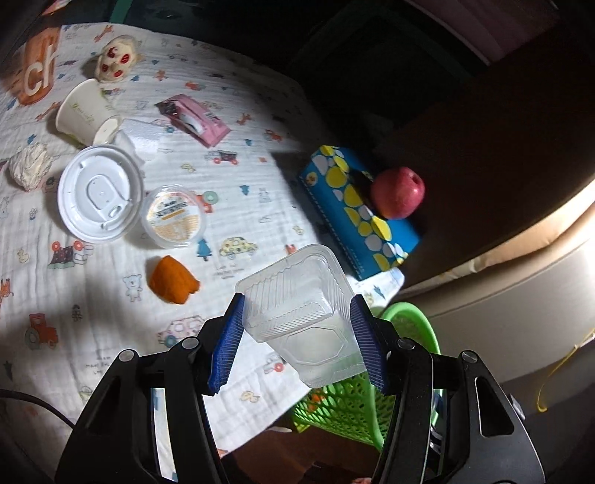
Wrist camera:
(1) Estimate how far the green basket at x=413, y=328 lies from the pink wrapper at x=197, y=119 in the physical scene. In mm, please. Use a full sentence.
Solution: The estimated distance from the green basket at x=413, y=328 to the pink wrapper at x=197, y=119 is 520 mm.
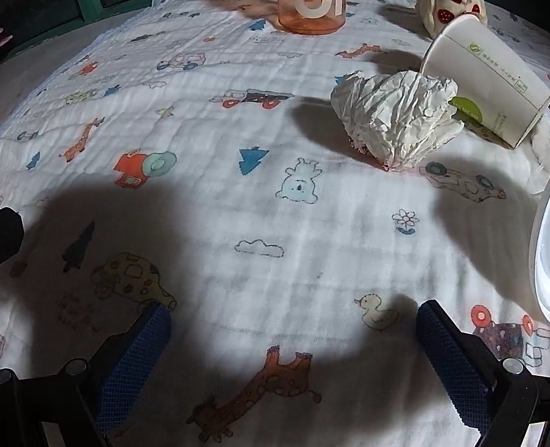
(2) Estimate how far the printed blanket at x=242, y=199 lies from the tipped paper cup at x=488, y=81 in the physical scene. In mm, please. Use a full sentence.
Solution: The estimated distance from the printed blanket at x=242, y=199 to the tipped paper cup at x=488, y=81 is 168 mm.
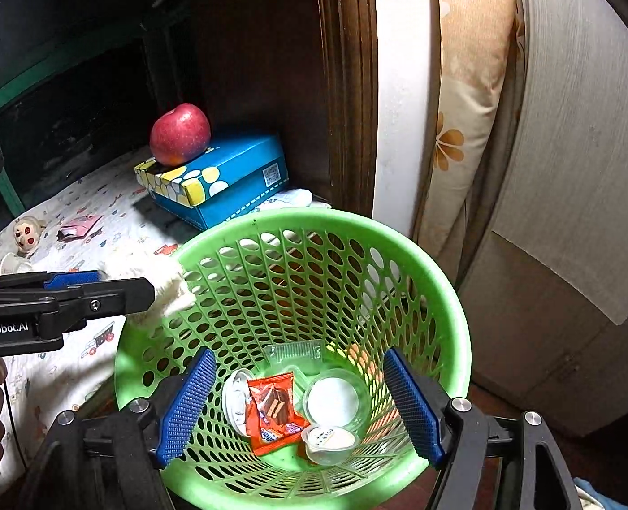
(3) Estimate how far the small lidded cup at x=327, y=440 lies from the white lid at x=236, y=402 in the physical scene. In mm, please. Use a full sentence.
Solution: The estimated distance from the small lidded cup at x=327, y=440 to the white lid at x=236, y=402 is 117 mm.
